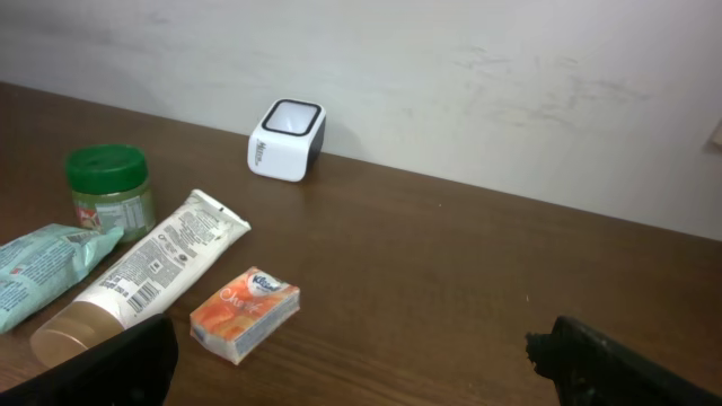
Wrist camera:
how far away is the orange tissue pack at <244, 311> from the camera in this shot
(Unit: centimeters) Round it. 28 cm
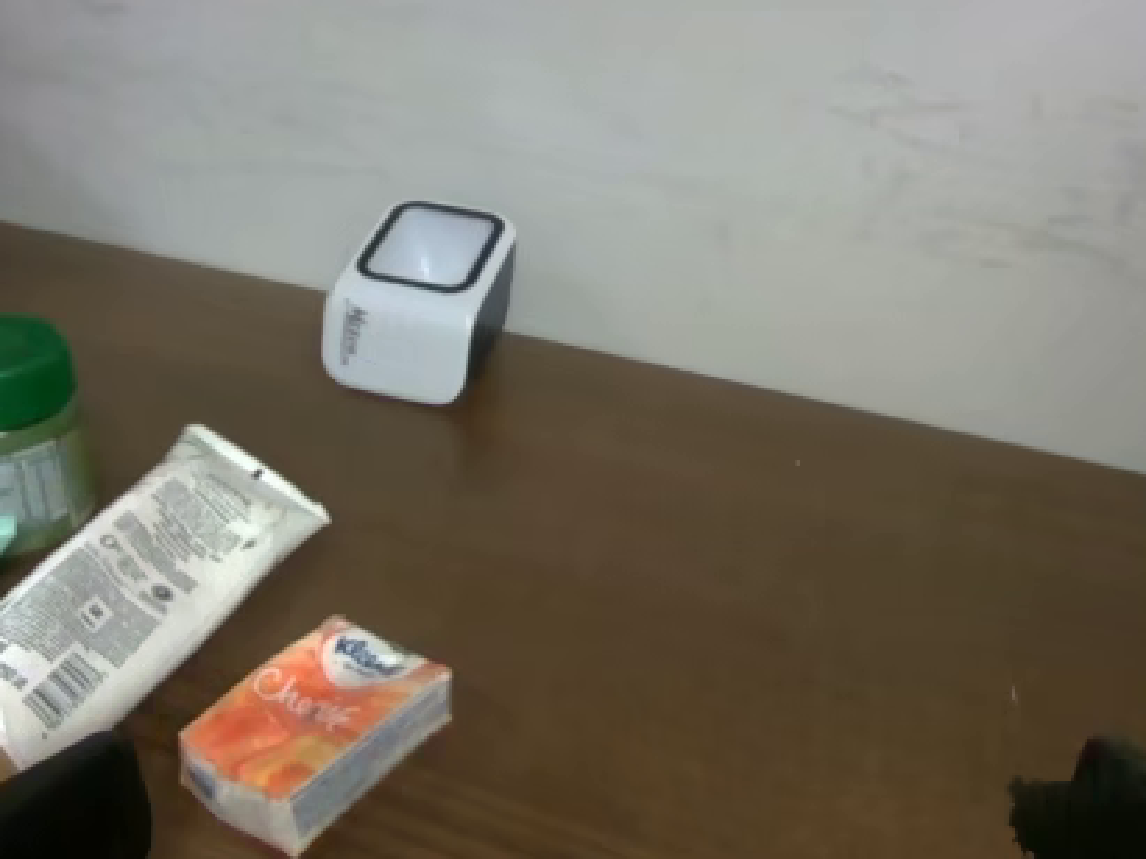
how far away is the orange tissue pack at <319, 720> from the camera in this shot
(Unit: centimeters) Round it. 29 cm
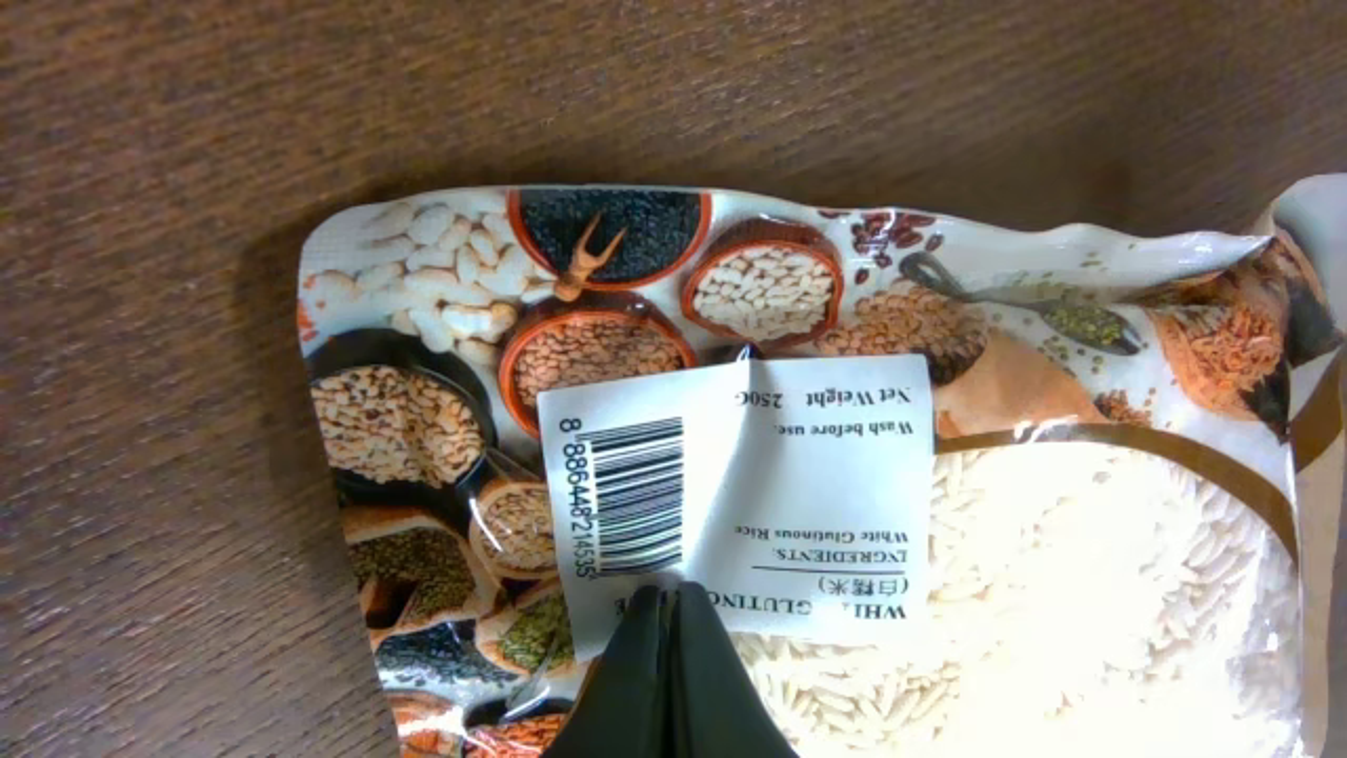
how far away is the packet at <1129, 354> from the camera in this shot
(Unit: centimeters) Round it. 9 cm
